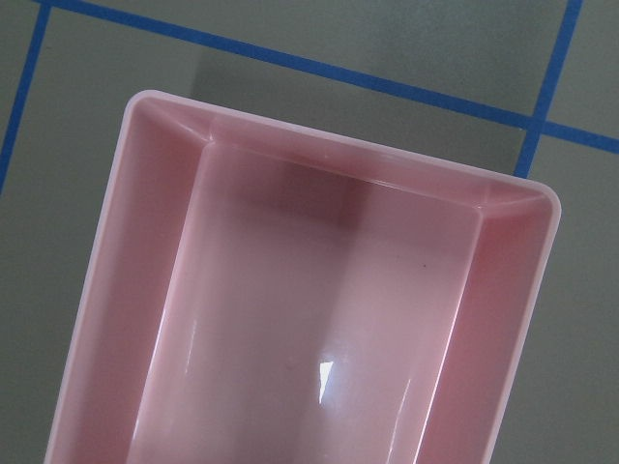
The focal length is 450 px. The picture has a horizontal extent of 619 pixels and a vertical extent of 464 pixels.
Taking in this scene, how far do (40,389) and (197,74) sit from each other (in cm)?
29.6

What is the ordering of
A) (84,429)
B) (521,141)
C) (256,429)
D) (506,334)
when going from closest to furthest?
(506,334) → (84,429) → (521,141) → (256,429)

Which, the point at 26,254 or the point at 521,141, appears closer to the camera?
the point at 521,141

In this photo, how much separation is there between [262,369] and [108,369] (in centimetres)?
11.3

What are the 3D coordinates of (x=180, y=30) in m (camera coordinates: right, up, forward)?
(-0.104, 0.161, 0.358)

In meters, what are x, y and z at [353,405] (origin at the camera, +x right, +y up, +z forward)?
(0.033, -0.137, 0.349)

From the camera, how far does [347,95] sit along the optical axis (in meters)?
0.346

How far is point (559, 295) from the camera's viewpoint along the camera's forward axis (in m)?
0.334

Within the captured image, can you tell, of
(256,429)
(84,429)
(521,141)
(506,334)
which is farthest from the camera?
(256,429)

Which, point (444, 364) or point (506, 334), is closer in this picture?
point (506, 334)

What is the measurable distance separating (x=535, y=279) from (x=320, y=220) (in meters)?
0.160

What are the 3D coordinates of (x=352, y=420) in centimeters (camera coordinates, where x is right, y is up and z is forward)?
(3.3, -14.8, 35.0)

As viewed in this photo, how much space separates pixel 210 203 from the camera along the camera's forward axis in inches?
14.02

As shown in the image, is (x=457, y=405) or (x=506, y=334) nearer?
(x=506, y=334)

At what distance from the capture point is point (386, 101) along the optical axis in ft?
1.125

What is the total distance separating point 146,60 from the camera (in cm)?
36.2

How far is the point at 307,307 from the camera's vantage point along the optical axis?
35.1 cm

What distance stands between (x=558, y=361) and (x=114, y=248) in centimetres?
32.4

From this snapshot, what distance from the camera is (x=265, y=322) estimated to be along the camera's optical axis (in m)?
0.355

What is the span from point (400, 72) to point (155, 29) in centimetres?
20.0

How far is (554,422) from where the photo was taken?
0.336m

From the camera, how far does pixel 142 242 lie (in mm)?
303

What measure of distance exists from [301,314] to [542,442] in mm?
206
